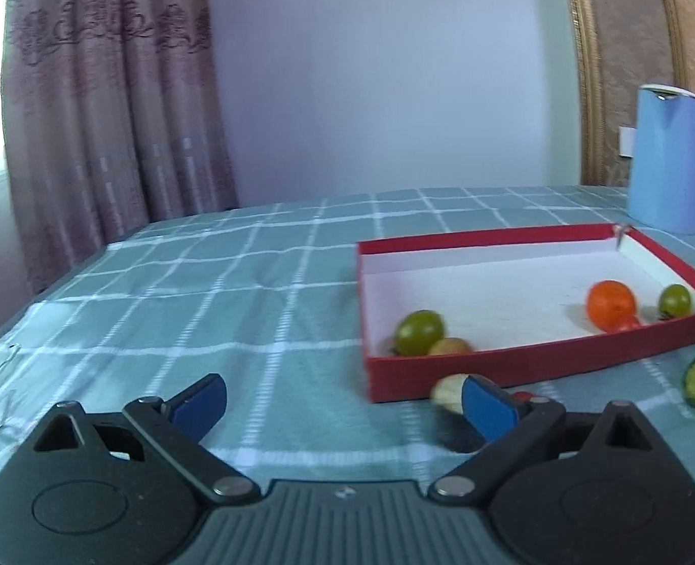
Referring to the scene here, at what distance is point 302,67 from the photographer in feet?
3.671

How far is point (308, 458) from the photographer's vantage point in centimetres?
18.0

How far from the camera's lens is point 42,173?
0.670 meters

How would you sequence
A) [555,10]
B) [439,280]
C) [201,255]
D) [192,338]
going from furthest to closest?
[555,10]
[201,255]
[439,280]
[192,338]

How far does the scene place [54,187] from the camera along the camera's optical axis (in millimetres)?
710

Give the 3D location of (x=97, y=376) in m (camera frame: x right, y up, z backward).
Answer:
(-0.204, -0.076, -0.253)

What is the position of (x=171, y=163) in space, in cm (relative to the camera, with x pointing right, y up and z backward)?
(-53.3, 36.3, -101.8)

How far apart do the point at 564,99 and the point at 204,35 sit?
1.259 metres

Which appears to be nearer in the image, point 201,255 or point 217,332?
point 217,332

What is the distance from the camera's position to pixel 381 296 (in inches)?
12.89

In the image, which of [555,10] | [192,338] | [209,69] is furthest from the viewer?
[209,69]

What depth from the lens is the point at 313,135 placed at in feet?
3.988

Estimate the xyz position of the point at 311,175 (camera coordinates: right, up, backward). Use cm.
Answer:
(-12.5, 37.4, -128.0)

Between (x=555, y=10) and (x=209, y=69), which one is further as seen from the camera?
(x=209, y=69)

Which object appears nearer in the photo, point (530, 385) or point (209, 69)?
point (530, 385)

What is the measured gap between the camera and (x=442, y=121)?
3.557 ft

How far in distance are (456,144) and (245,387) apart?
3.548 feet

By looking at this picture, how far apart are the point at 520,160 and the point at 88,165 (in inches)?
48.67

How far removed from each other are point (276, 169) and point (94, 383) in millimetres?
1167

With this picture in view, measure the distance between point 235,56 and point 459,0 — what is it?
2.594ft

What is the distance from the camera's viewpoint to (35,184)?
2.108ft

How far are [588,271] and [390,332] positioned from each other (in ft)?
0.741

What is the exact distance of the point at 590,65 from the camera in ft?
2.526
